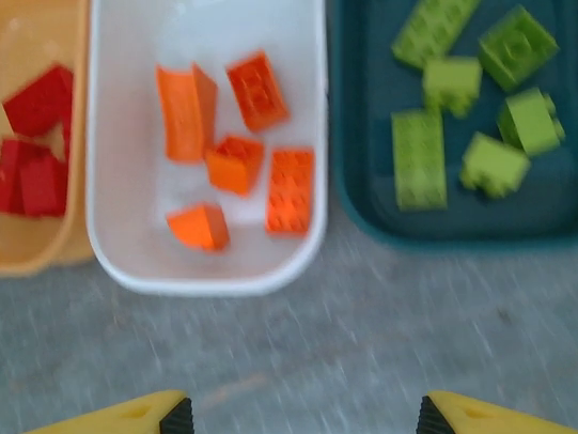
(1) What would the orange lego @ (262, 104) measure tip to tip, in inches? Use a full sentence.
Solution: In real life, the orange lego @ (262, 104) is about 2.0 inches long.
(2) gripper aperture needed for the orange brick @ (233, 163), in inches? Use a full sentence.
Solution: To grasp the orange brick @ (233, 163), the gripper must open about 1.6 inches.
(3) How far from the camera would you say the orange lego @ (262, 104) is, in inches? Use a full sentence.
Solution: The distance from the camera to the orange lego @ (262, 104) is 11.7 inches.
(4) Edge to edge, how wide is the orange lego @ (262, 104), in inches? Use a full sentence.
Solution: The width of the orange lego @ (262, 104) is 1.2 inches.
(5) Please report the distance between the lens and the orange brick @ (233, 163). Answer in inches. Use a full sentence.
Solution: The orange brick @ (233, 163) is at a depth of 11.4 inches.
